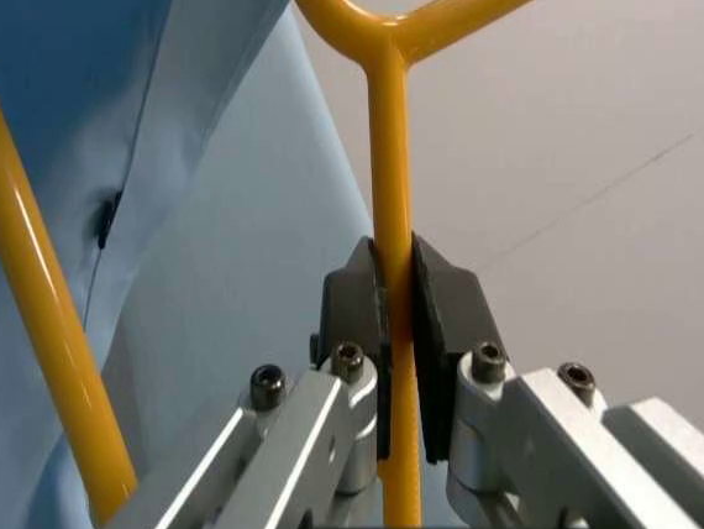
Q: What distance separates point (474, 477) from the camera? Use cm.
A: I'd estimate 9.0 cm.
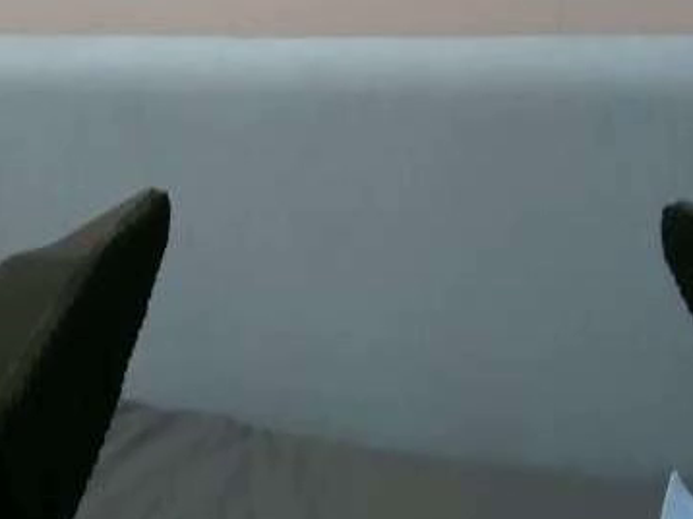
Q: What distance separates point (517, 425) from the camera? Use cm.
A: I'd estimate 43.6 cm.
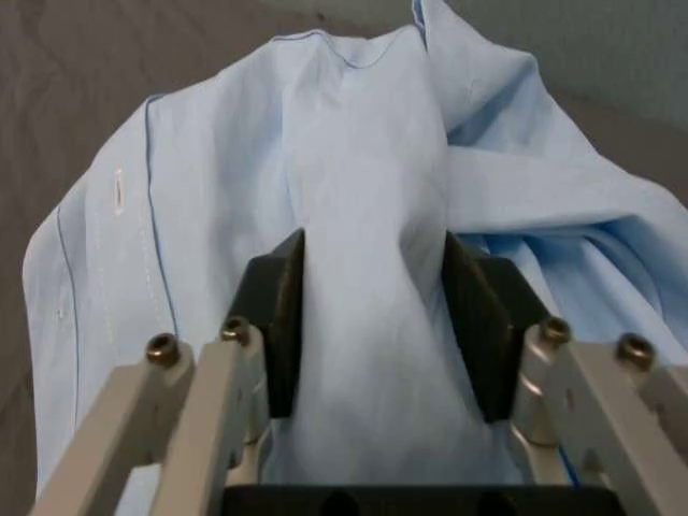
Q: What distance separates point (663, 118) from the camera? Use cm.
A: I'd estimate 31.8 cm.
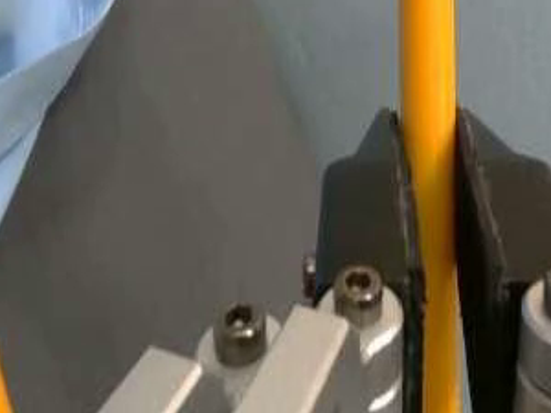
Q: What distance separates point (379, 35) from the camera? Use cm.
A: I'd estimate 46.9 cm.
